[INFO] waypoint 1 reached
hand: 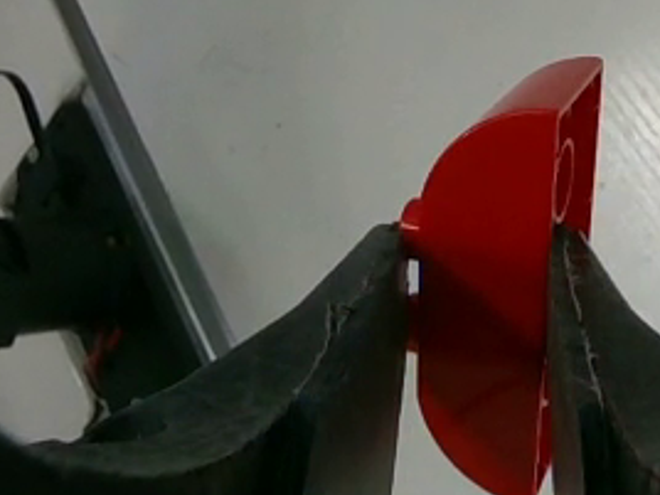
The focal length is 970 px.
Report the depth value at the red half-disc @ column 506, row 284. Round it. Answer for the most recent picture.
5 in
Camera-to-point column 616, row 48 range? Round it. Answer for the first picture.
14 in
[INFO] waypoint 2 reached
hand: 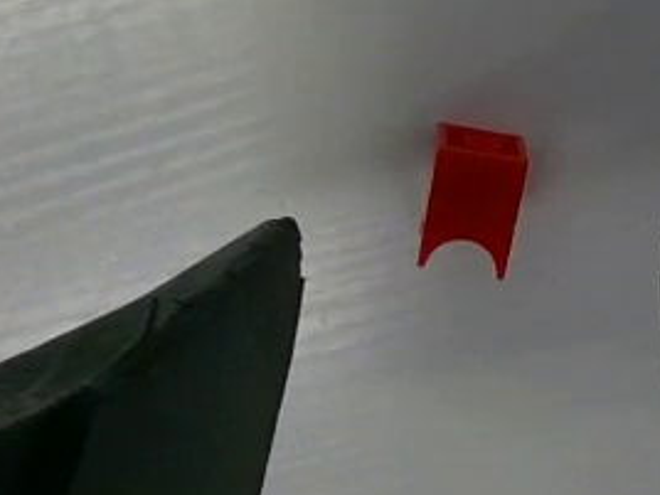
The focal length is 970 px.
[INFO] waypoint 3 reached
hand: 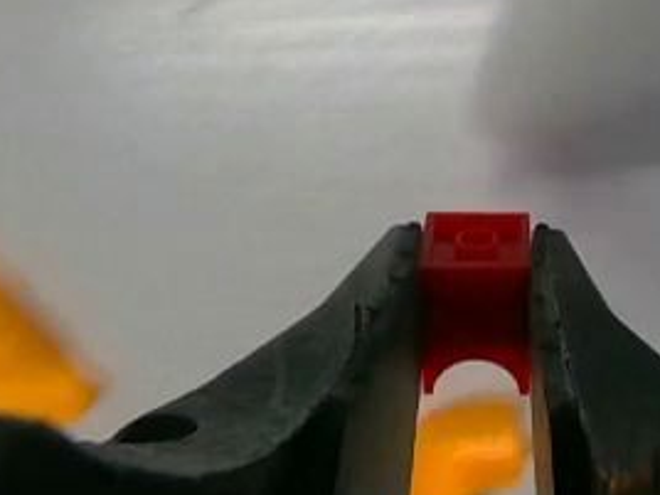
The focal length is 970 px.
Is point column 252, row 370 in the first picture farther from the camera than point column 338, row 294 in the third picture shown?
No
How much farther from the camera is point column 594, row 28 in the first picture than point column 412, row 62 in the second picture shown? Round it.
8 in
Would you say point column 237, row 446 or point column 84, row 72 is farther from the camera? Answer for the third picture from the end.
Point column 84, row 72
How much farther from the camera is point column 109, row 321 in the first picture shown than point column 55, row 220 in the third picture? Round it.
13 in
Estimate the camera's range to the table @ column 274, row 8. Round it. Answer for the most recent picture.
7 in
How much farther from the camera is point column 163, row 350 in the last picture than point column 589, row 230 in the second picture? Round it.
2 in
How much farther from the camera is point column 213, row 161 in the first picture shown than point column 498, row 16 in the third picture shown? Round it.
15 in
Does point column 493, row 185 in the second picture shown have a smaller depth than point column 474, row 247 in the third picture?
No
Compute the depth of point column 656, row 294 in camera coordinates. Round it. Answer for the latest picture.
7 in
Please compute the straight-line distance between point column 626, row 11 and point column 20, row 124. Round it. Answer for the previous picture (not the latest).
4 in
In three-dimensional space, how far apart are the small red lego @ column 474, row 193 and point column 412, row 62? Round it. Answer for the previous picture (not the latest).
1 in
